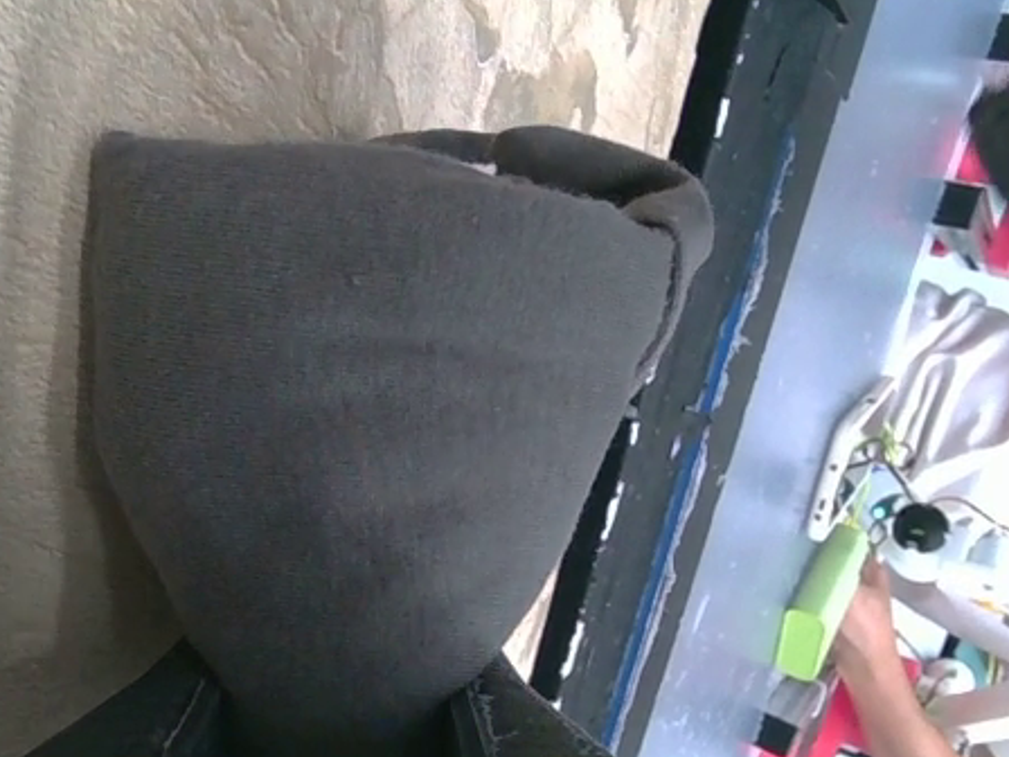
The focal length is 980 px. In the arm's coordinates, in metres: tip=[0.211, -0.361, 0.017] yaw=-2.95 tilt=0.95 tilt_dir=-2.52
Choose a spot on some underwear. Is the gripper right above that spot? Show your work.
Underwear: pixel (377, 404)
Going straight down, the gripper lands at: (281, 578)
Error right in the picture: about -0.021 m, after correcting for the viewing angle (in raw pixels, the point is right of the landing spot)
Error up in the picture: about 0.050 m
Picture right, in the arm's axes = (cos(yaw), sin(yaw)) = (cos(-2.95), sin(-2.95)) = (-0.982, -0.190)
Picture up, in the arm's axes = (-sin(yaw), cos(yaw)) = (0.190, -0.982)
Move = error right * picture right + error up * picture up = -0.021 * (-0.982, -0.190) + 0.050 * (0.190, -0.982) = (0.030, -0.045) m
Goal = tip + move = (0.211, -0.361) + (0.030, -0.045) = (0.241, -0.406) m
Distance to move = sqrt(0.030^2 + (-0.045)^2) = 0.054 m
Lined up (within 0.02 m)? 0.054 >= 0.02, so no
